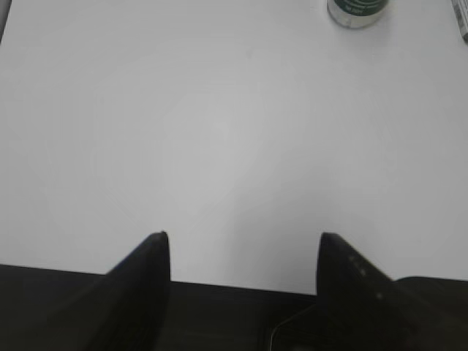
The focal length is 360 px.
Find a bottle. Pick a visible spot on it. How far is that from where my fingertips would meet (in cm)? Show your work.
Where the fingertips would meet: pixel (242, 269), depth ~ 12.0 cm
Bottle: pixel (353, 14), depth ~ 35.4 cm
Ahead = object depth - fingertip depth = 35.4 - 12.0 = 23.4 cm
Right of the fingertips ~ 11.4 cm
Down from the fingertips ~ -18.1 cm
Total distance = sqrt(ahead**2 + right**2 + down**2) = sqrt(23.4**2 + 11.4**2 + (-18.1)**2) = 31.7 cm
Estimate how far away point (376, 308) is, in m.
0.076
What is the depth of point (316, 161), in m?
0.347
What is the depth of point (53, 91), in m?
0.374
